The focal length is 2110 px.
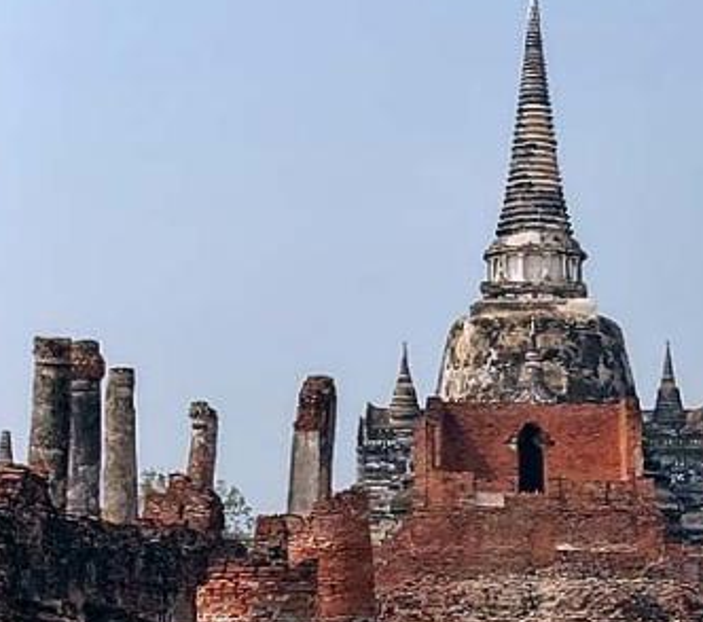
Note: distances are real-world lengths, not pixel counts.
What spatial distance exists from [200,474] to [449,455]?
603 inches

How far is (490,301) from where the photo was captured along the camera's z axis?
5515 centimetres

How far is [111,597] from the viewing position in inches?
928

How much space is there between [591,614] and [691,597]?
7.85 ft

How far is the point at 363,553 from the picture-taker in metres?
23.7

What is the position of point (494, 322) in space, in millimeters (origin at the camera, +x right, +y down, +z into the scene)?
(3640, 296, 53687)

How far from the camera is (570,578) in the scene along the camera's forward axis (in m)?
41.5

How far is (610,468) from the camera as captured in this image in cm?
4919

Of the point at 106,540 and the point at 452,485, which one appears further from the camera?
the point at 452,485

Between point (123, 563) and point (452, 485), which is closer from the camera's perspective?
point (123, 563)

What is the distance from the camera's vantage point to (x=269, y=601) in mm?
17909

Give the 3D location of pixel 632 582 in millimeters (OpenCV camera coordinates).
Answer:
(5562, 5407, 41486)

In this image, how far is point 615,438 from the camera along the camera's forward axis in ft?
162

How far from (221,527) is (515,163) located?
27410 mm

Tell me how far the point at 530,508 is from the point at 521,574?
1.79 metres

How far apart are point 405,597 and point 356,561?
663 inches

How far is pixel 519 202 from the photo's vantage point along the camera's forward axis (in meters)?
56.3

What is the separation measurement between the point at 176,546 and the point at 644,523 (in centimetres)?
1786

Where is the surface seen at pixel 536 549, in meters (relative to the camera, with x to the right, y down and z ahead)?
(3.76, 4.85, 42.69)

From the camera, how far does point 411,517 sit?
143ft
